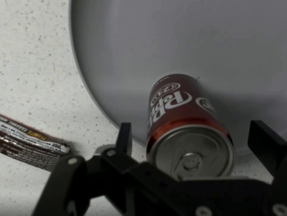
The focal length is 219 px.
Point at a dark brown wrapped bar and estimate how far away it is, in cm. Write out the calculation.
Pixel: (10, 135)
Edge pixels: (5, 155), (18, 122)
Span in pixels = √((18 - 5)² + (155 - 122)²) = 35 px
Real span ≈ 3.6 cm
Distance from the camera = focal length × real span / span in pixels = 219 × 3.6 / 35 = 22.5 cm
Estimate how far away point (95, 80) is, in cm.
21.9
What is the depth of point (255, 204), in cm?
8.3
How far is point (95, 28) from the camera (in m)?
0.205
